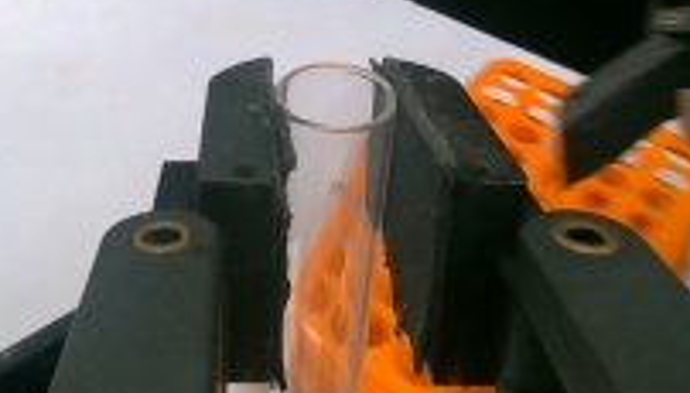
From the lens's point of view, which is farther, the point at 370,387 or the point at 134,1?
the point at 134,1

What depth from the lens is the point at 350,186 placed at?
0.307 feet

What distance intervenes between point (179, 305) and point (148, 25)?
17.11 inches

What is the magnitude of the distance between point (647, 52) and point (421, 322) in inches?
5.06

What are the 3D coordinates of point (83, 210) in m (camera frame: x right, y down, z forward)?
(-0.123, 0.007, 0.340)

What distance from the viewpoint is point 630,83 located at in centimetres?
18.5

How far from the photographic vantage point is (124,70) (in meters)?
0.426

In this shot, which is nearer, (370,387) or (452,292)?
(452,292)

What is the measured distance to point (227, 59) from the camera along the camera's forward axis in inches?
17.96

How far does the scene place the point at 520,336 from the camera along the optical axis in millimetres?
82

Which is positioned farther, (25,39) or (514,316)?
(25,39)

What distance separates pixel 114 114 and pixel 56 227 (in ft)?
0.290

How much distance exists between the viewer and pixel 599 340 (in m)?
0.065

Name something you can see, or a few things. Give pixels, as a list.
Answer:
- upright clear test tube (322,281)

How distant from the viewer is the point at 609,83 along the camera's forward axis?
0.186 m

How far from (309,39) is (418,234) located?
0.420 metres

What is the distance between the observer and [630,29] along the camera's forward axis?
108.6cm

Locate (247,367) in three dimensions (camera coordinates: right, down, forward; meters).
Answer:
(-0.012, 0.020, 0.089)
